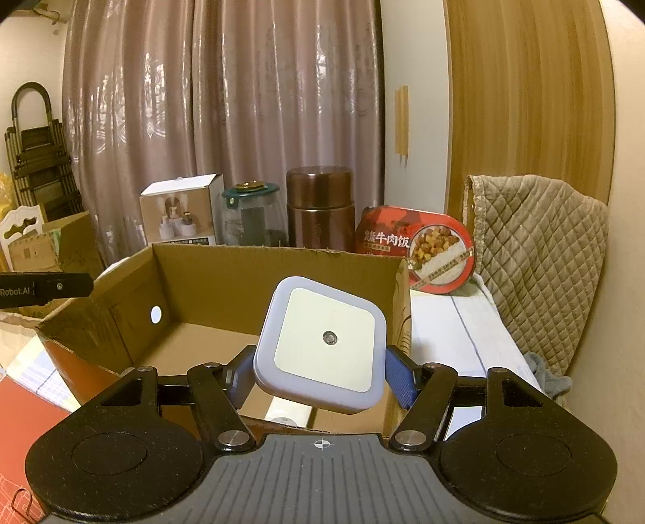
the surface at column 405, row 51 range from camera: 69 centimeters
the box near column 242, row 290 range from camera: 36 centimeters
the white square night light near column 323, row 343 range from camera: 12 centimeters
the surface at column 111, row 65 range from camera: 101 centimeters
